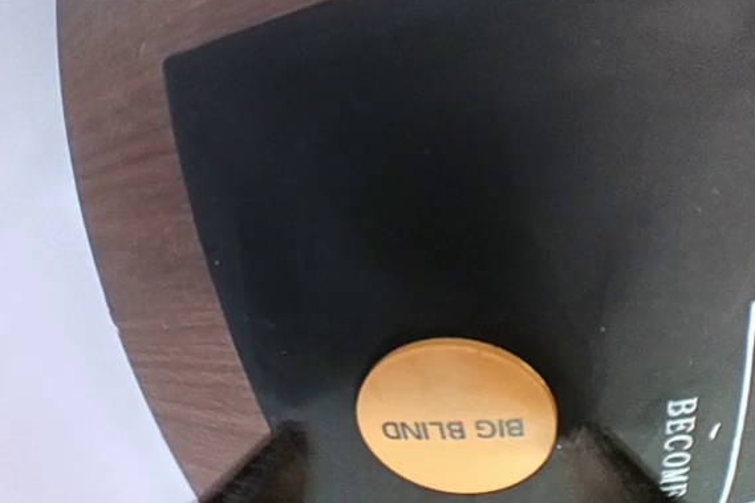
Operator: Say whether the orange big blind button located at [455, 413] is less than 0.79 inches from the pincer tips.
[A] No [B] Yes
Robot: B
